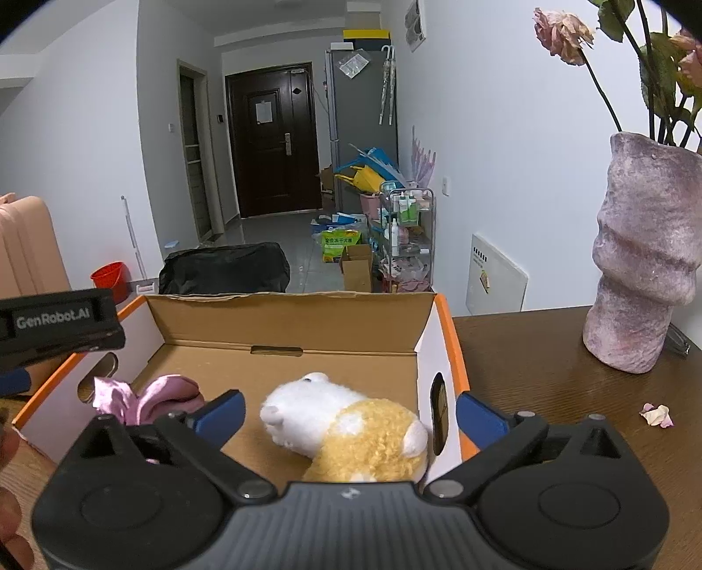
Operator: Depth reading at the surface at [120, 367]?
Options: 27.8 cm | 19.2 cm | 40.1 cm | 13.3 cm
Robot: 27.8 cm
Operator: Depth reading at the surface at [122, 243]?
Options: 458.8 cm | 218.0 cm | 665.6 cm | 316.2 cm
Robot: 218.0 cm
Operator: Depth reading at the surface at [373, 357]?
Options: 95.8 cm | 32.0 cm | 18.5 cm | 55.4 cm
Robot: 32.0 cm
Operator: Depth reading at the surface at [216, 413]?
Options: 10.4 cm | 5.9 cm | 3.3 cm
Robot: 10.4 cm
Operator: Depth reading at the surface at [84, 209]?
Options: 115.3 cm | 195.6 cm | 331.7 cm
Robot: 195.6 cm
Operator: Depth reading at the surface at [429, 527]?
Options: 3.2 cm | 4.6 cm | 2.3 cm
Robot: 4.6 cm
